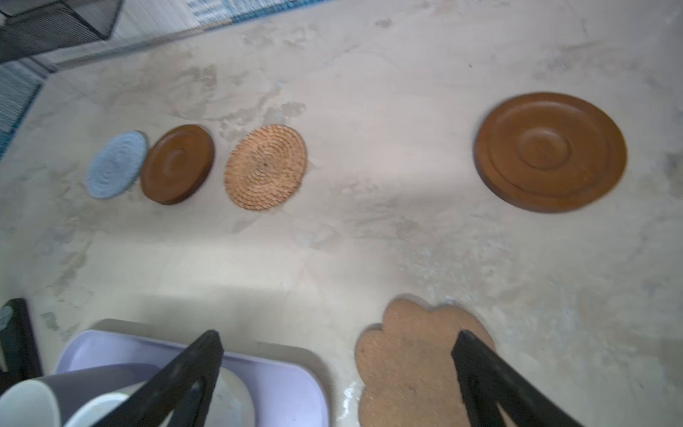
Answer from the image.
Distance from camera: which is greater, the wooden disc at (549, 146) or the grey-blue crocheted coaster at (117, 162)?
the grey-blue crocheted coaster

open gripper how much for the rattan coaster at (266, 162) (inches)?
4.2 inches

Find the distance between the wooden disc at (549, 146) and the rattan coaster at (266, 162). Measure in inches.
11.1 inches

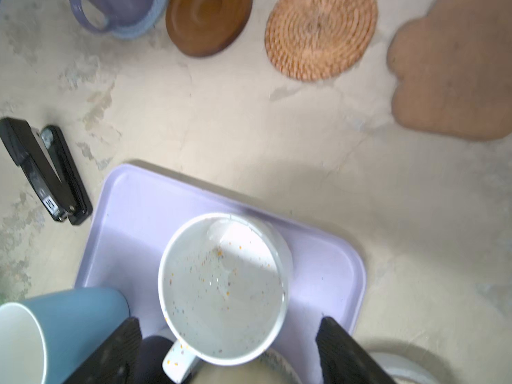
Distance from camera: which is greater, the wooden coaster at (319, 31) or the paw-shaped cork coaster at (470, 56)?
the wooden coaster

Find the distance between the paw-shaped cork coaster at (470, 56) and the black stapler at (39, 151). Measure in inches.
18.4 inches

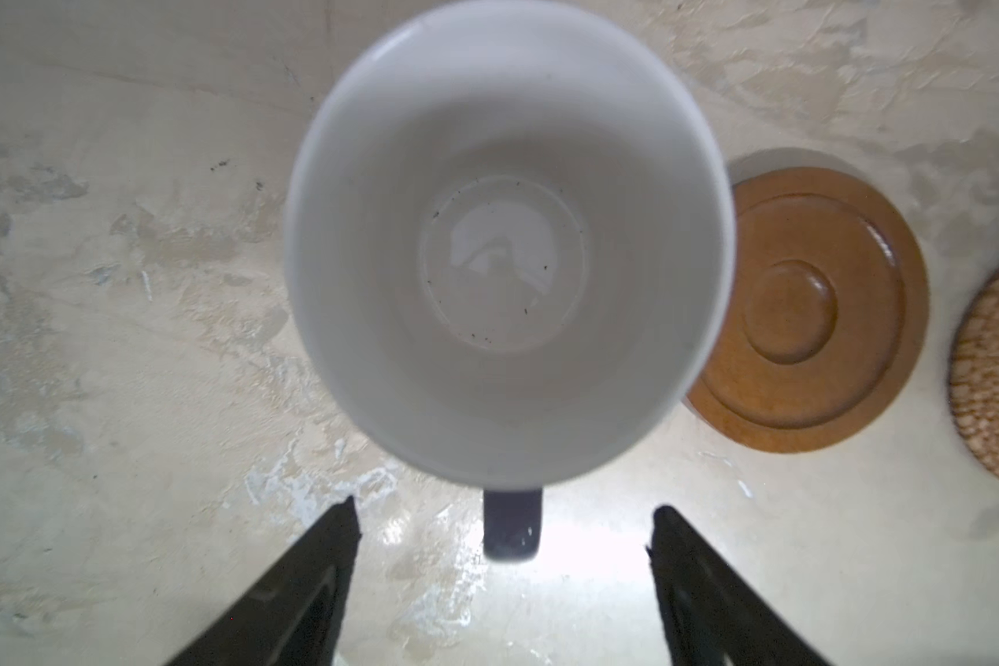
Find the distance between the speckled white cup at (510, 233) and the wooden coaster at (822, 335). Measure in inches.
5.4 inches

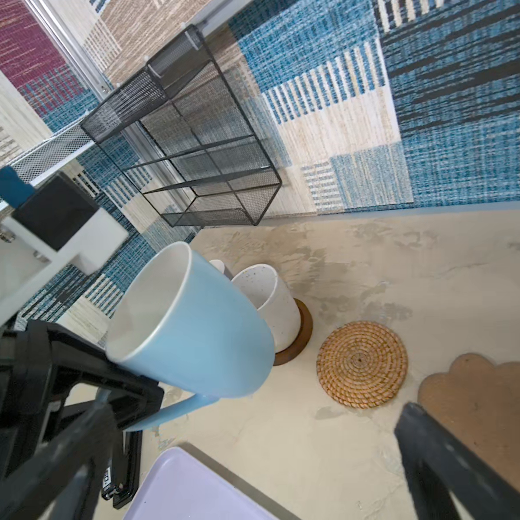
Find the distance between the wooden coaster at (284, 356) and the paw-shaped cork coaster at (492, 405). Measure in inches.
9.0 inches

